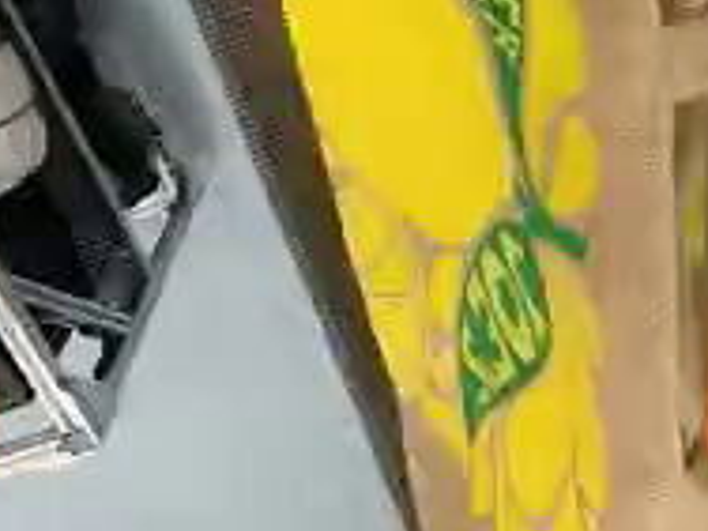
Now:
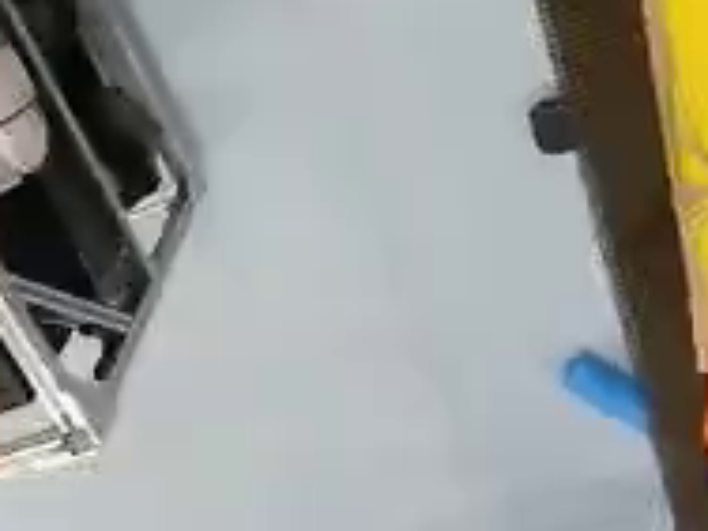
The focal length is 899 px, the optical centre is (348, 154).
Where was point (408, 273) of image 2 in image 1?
[272, 266]
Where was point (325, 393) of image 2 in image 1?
[197, 387]
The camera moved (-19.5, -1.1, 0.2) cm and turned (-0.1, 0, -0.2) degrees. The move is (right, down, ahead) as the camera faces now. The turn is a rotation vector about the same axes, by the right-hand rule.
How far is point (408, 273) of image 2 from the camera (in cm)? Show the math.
In image 1: (272, 266)
Lens distortion: small
With the camera's turn undone = (272, 266) rotated by (0.1, 0, 0.2) degrees = (272, 264)
Disparity in x = 272 - 408 = -136 px
Pixels from centre = 272 - 348 = -76 px
Depth = (focal length * move right - pixels from centre * move ahead) / disparity = (899 * (-19.5) - (-76) * 0.2) / (-136) = (-17530.5 - (-15.2)) / (-136) = -17515.3 / (-136) = 128.8 cm
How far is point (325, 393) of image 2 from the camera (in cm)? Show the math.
In image 1: (197, 387)
Lens distortion: small
With the camera's turn undone = (197, 387) rotated by (0.1, 0, 0.2) degrees = (196, 385)
Disparity in x = 196 - 325 = -129 px
Pixels from centre = 196 - 348 = -152 px
Depth = (focal length * move right - pixels from centre * move ahead) / disparity = (899 * (-19.5) - (-152) * 0.2) / (-129) = (-17530.5 - (-30.4)) / (-129) = -17500.1 / (-129) = 135.7 cm
